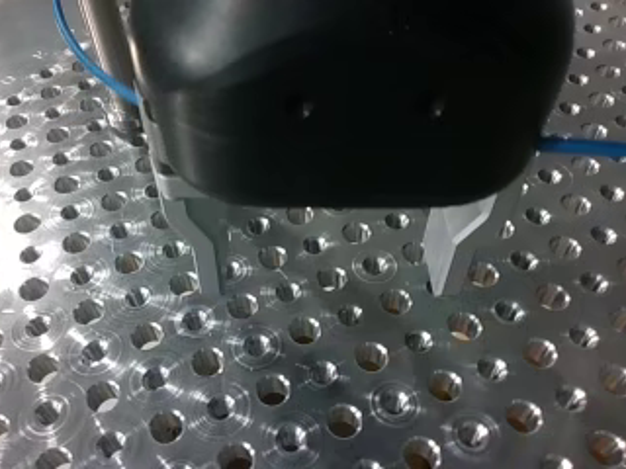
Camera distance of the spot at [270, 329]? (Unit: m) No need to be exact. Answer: 0.17m from the camera.
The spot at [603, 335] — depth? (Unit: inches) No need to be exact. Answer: Its depth is about 7in.
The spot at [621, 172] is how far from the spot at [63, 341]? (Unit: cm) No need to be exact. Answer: Close to 19cm.
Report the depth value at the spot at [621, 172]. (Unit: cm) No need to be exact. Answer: Around 21cm.
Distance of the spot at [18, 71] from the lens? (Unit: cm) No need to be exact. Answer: The spot at [18, 71] sits about 25cm away.
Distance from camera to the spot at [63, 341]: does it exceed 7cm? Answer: Yes.
